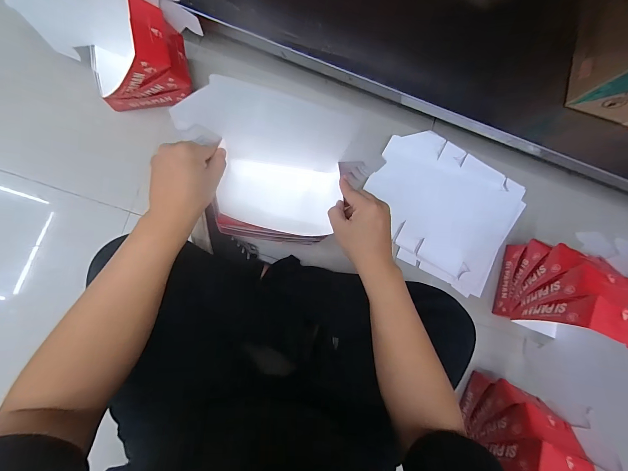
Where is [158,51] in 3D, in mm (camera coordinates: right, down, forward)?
(-274, -325, 505)

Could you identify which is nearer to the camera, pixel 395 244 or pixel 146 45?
pixel 146 45

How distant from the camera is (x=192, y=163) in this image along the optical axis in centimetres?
34.6

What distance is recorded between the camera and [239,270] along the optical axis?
582 millimetres

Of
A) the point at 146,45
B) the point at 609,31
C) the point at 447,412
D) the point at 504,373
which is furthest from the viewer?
the point at 504,373

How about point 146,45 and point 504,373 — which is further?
point 504,373

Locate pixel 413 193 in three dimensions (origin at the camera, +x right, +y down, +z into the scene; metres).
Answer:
(0.239, -0.101, 0.688)

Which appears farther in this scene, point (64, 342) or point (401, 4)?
point (401, 4)

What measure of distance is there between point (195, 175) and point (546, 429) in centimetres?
73.0

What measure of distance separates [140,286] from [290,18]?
0.732 metres

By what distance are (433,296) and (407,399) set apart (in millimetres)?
217

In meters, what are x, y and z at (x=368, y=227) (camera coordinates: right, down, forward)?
(0.070, -0.010, 0.368)

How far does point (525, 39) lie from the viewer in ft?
2.486

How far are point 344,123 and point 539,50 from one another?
513mm

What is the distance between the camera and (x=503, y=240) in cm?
70.6

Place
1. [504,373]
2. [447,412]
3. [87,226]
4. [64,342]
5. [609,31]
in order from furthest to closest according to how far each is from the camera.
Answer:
[87,226] → [504,373] → [609,31] → [447,412] → [64,342]

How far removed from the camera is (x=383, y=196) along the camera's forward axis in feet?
2.218

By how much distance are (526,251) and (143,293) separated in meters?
0.757

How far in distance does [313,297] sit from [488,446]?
0.440m

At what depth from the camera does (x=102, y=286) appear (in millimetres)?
301

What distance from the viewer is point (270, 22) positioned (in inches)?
28.20

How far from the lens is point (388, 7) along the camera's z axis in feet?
2.205

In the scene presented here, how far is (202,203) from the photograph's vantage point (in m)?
0.362
